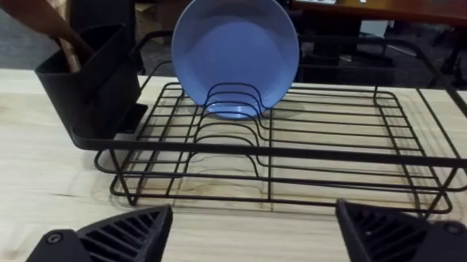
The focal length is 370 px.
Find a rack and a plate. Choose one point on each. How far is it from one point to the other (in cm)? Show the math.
Rack: pixel (363, 130), depth ≈ 52.5 cm
Plate: pixel (235, 41), depth ≈ 51.5 cm
Gap across the image ≈ 22.2 cm
Depth gap = 52.5 - 51.5 = 1.0 cm
Total distance = sqrt(gap across the image^2 + depth gap^2) = sqrt(22.2^2 + 1.0^2) = 22.2 cm
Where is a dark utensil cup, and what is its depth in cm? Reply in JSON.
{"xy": [95, 93], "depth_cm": 39.7}
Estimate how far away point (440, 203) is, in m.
0.409
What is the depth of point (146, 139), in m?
0.499
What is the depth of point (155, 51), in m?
2.365
